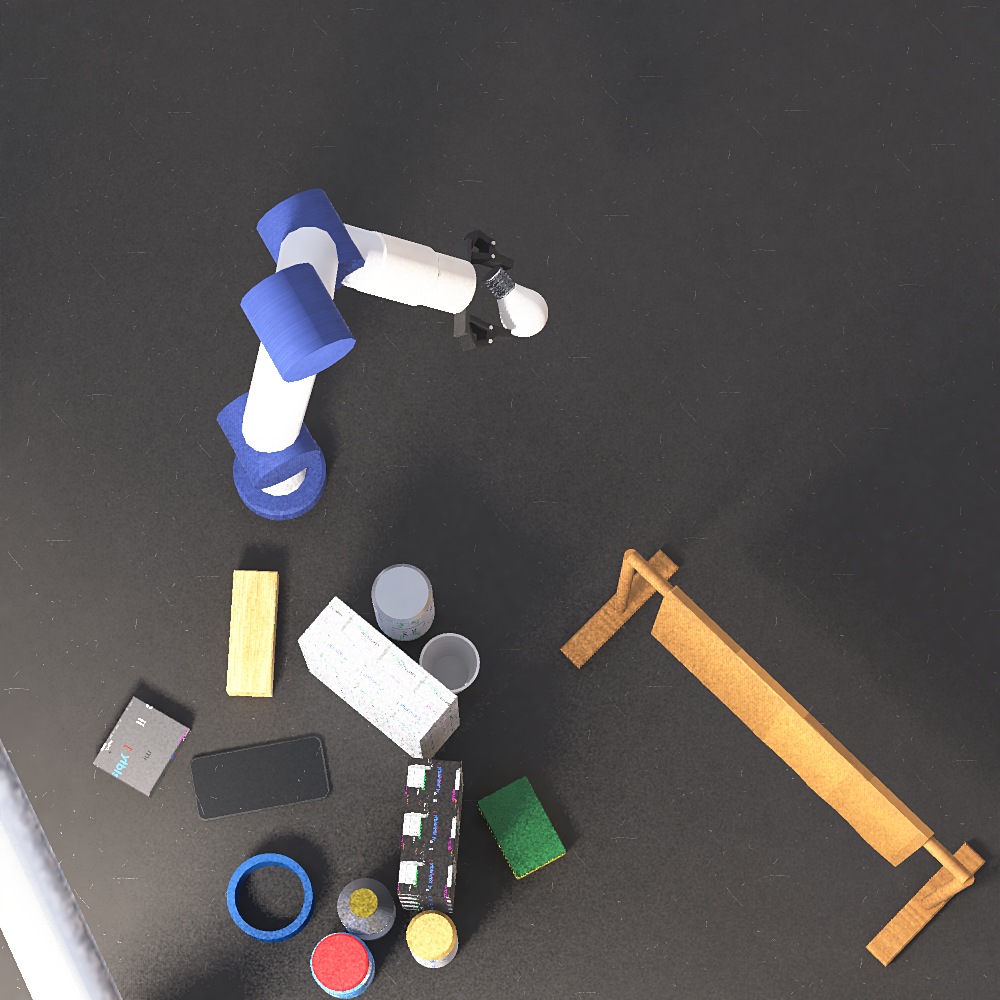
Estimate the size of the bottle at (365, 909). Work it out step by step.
Physical size ≈ 5.7 cm
Edges: (343, 922), (390, 895)
Size in the image = √((390 - 343)² + (922 - 895)²) = 54 px
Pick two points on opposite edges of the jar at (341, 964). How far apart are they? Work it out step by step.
Physical size ≈ 7.1 cm
Edges: (319, 942), (366, 988)
Size in the image = √((366 - 319)² + (988 - 942)²) = 66 px
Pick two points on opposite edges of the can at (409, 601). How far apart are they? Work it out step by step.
Physical size ≈ 6.4 cm
Edges: (374, 606), (432, 598)
Size in the image = √((432 - 374)² + (606 - 598)²) = 59 px
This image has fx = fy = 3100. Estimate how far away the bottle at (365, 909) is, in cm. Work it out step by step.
Depth = focal length · physical size / size in the image = 3100 · 5.7 / 54 = 327.2 cm
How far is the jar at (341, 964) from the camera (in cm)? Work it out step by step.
Depth = focal length · physical size / size in the image = 3100 · 7.1 / 66 = 333.5 cm
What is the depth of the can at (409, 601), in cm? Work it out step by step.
Depth = focal length · physical size / size in the image = 3100 · 6.4 / 59 = 336.3 cm
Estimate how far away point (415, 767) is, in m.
3.234
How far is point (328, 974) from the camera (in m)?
3.269
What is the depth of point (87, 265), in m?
3.554
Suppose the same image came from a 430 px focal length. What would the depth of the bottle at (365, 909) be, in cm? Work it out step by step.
Depth = focal length · physical size / size in the image = 430 · 5.7 / 54 = 45.4 cm
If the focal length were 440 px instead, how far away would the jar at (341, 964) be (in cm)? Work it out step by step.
Depth = focal length · physical size / size in the image = 440 · 7.1 / 66 = 47.3 cm
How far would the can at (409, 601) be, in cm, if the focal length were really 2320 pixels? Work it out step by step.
Depth = focal length · physical size / size in the image = 2320 · 6.4 / 59 = 251.7 cm
